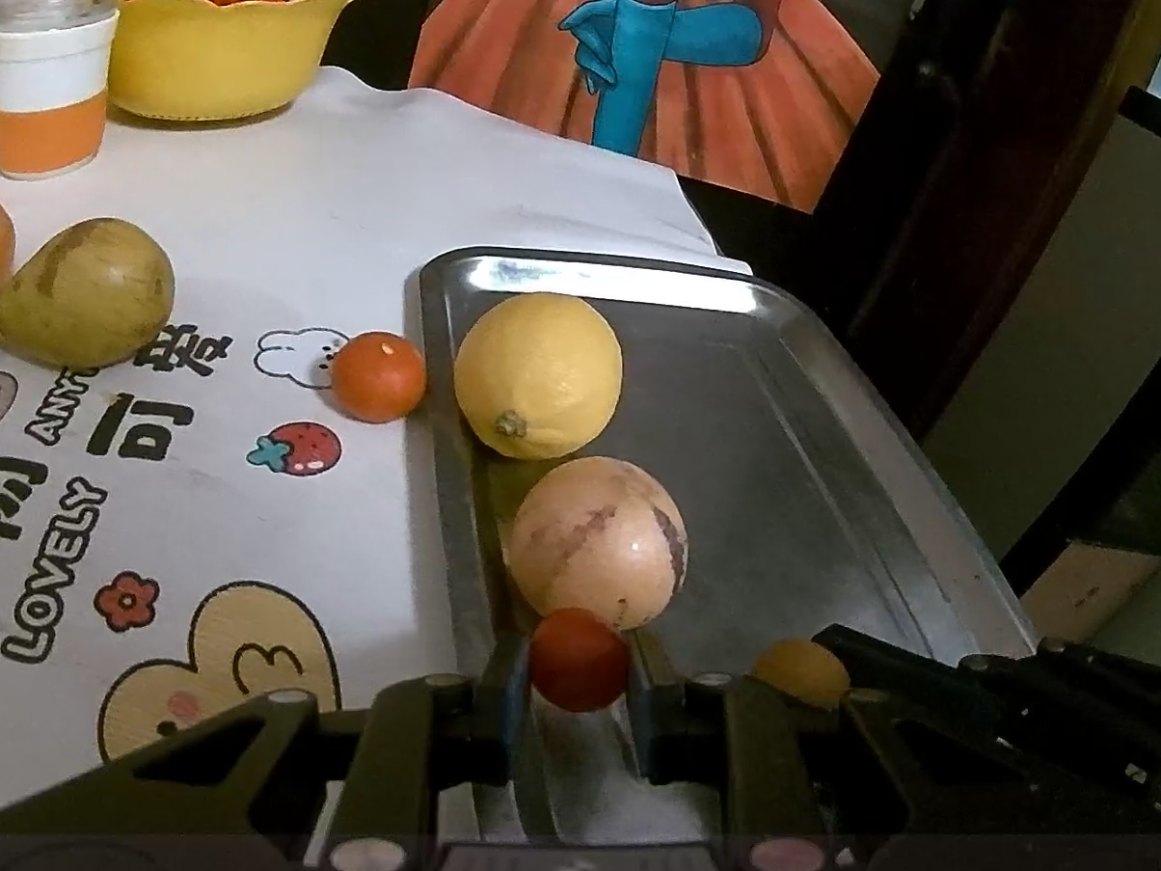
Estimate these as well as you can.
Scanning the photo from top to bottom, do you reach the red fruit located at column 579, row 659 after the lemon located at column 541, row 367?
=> yes
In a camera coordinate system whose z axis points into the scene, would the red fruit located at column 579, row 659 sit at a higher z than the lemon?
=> no
